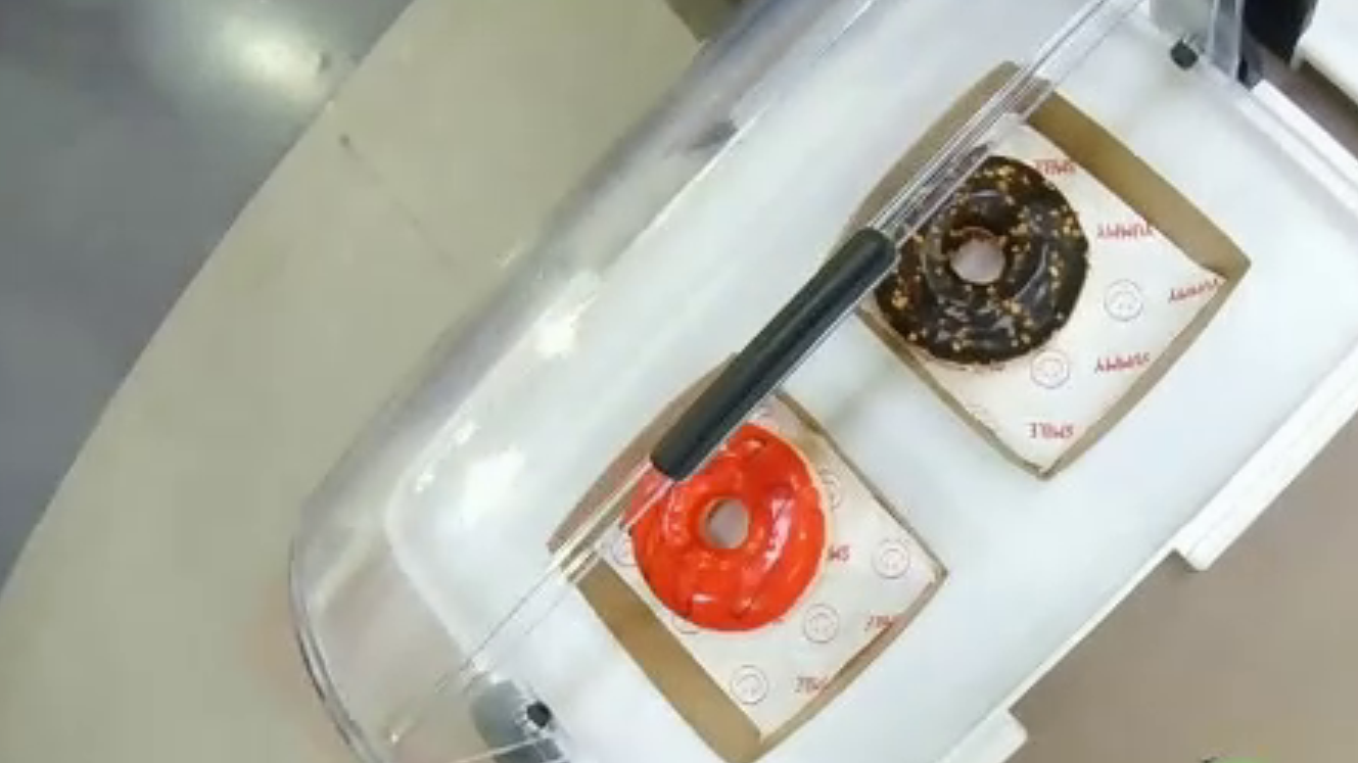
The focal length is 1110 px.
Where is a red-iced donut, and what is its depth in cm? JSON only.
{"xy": [734, 583], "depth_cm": 47.2}
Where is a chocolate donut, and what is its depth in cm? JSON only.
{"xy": [979, 323], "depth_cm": 47.4}
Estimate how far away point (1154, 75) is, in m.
0.472
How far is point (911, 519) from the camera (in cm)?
47.6
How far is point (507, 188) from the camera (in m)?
1.460
